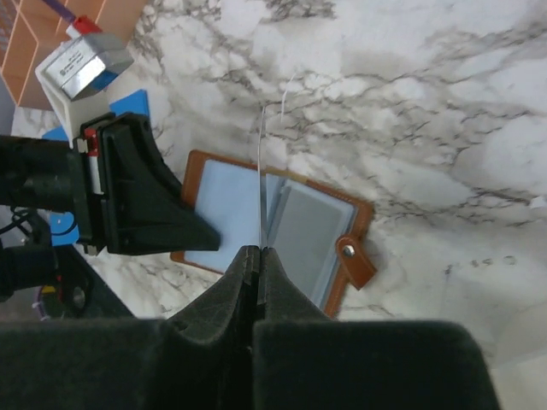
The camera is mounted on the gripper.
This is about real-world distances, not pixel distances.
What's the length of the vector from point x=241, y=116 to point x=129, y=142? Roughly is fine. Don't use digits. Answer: one hundred nine millimetres
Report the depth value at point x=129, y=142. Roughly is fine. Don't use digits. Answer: two hundred sixty-five millimetres
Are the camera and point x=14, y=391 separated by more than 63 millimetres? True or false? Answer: false
